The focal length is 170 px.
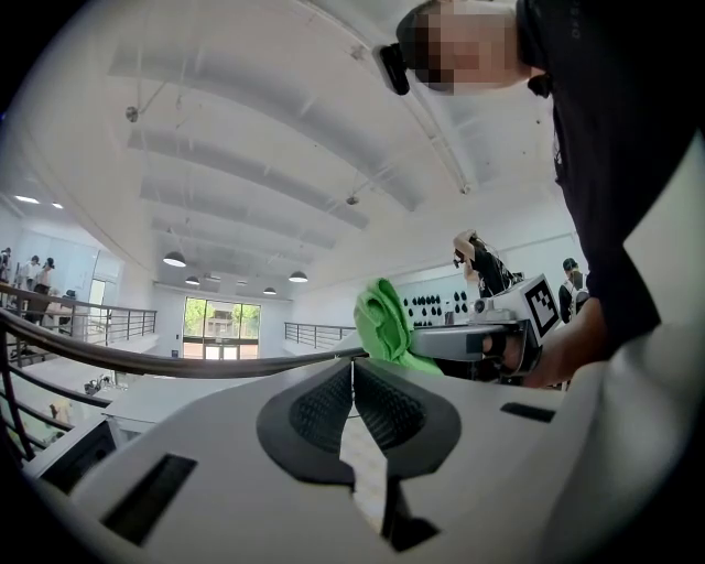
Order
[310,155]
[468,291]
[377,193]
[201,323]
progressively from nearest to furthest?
[310,155] < [377,193] < [468,291] < [201,323]

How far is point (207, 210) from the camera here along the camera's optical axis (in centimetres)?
287.6

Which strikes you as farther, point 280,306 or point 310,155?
point 280,306

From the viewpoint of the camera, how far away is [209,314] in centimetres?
464.9

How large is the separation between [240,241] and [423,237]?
4.684 metres

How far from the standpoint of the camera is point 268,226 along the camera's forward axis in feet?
12.377

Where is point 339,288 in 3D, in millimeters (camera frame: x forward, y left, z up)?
(4816, 321, -258)

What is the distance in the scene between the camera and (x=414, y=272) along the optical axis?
347.2 cm

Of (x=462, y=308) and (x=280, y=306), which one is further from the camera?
(x=280, y=306)

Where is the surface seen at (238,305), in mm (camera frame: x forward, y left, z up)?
(5198, 3954, -936)

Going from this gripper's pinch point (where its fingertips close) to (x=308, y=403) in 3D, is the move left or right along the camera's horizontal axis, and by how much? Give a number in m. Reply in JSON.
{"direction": "left", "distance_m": 0.027}

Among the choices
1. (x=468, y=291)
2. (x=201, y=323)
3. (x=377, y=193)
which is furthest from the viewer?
(x=201, y=323)

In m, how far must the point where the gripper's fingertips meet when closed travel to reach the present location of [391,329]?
0.079

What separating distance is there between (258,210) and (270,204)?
0.409m

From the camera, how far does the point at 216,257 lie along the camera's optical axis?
443.7cm

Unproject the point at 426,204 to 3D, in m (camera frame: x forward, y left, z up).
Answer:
(3.208, -1.621, 1.601)

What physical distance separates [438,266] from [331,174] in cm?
266.8

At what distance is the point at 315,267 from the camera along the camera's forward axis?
551.8cm

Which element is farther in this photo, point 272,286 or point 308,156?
point 272,286

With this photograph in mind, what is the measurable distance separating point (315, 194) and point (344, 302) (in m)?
2.880

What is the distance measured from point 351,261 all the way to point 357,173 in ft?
7.688

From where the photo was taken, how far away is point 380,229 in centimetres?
396.9

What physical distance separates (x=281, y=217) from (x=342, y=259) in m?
1.989

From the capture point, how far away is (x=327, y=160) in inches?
93.69

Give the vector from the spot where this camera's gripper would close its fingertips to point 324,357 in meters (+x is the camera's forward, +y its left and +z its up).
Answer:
(0.736, 0.151, -0.370)

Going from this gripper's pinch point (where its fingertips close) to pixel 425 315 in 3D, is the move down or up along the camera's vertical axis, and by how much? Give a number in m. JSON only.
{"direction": "down", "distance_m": 1.046}

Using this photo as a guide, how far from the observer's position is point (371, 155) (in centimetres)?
224.8
